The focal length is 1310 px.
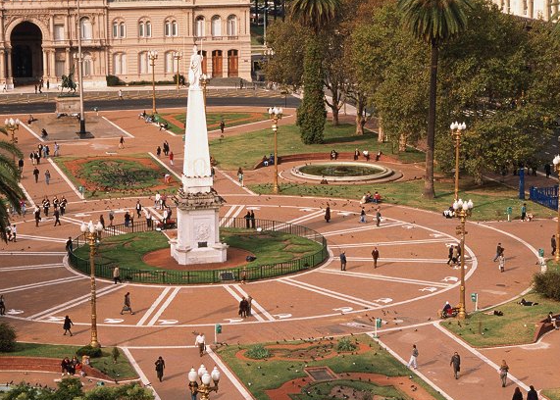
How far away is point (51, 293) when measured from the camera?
73132mm

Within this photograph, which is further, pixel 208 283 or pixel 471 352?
pixel 208 283

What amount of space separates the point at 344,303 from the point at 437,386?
14.4 metres

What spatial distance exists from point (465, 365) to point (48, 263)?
3003cm

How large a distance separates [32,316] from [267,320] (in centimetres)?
1240

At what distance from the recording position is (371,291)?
73.4 m

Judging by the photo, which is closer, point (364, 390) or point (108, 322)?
point (364, 390)

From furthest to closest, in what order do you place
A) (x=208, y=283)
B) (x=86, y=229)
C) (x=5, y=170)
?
(x=208, y=283), (x=86, y=229), (x=5, y=170)

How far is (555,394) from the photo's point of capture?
55.7 meters

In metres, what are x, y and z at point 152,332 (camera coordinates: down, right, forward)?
(6.67, -6.40, 65.84)

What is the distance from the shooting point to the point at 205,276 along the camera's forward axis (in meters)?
75.5

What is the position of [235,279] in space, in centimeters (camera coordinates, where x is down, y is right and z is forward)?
(458, -253, 7517)

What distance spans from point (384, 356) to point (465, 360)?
3725mm

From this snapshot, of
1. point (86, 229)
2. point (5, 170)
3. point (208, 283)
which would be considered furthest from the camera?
point (208, 283)

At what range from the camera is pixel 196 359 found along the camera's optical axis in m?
61.4

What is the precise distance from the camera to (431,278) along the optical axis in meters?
75.7

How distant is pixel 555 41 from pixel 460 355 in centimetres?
2185

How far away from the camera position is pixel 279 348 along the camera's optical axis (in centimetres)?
6262

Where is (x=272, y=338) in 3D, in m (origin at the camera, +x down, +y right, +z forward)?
(6.84, -0.39, 64.68)

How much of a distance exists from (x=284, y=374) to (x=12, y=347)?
13.2 metres

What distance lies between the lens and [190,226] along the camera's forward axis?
255 feet

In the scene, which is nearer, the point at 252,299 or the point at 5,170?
the point at 5,170

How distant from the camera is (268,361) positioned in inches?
2385
